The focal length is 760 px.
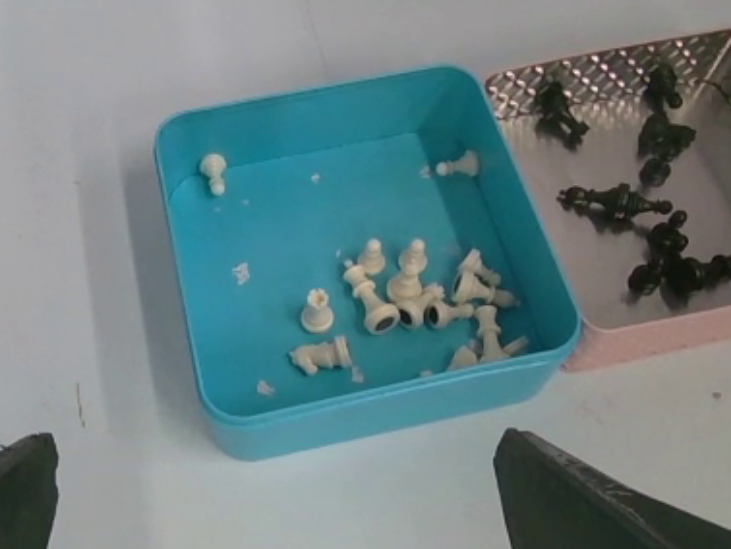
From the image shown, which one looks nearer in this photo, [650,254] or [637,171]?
[650,254]

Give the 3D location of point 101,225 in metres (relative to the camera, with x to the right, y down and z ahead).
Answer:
(-0.158, -0.030, 0.443)

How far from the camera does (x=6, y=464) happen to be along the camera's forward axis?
0.391 ft

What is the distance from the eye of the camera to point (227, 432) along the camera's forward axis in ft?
1.11

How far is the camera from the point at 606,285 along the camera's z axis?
43.9cm

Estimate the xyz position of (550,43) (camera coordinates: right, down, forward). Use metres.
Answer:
(0.121, -0.153, 0.537)

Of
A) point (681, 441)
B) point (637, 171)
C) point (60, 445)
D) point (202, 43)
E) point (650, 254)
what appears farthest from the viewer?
point (202, 43)

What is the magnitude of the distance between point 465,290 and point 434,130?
11.9 cm

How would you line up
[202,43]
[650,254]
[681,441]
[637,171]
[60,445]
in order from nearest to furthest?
[60,445] < [681,441] < [650,254] < [637,171] < [202,43]

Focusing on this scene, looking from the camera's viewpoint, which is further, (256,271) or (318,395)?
(256,271)

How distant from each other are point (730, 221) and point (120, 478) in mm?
374

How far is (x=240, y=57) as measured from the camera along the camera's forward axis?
51.7cm

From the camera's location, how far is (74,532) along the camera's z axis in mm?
350

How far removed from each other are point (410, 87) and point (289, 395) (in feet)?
0.62

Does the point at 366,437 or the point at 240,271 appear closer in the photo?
the point at 366,437

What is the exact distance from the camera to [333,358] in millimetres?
396

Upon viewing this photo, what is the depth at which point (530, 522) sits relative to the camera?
0.428 ft

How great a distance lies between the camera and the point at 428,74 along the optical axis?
0.44 meters

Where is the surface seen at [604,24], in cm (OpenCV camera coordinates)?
(16.0, -16.8, 54.9)

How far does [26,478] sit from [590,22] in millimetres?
517

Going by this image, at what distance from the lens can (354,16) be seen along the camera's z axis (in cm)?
54.2

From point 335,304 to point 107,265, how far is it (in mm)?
135

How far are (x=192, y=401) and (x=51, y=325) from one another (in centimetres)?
9.4
